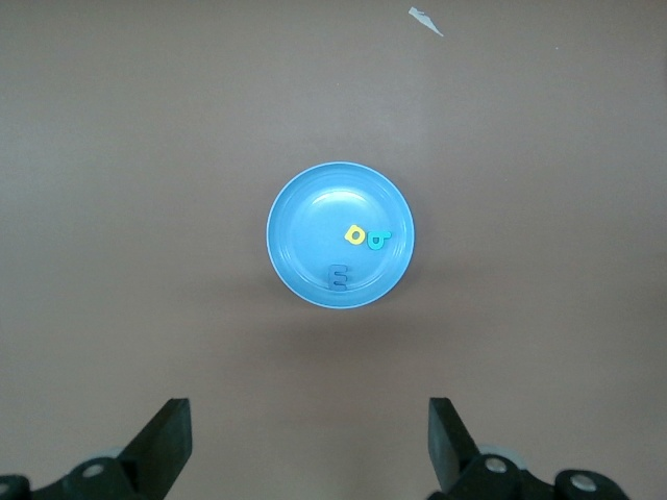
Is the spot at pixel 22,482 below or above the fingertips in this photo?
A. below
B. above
A
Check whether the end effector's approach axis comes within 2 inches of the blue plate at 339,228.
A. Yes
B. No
B
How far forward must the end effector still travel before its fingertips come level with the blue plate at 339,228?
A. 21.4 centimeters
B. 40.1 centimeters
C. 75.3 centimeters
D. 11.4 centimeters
B
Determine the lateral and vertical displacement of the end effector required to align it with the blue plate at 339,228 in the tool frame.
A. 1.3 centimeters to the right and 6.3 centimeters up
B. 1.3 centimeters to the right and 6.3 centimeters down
A
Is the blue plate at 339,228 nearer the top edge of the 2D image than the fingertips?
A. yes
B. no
A
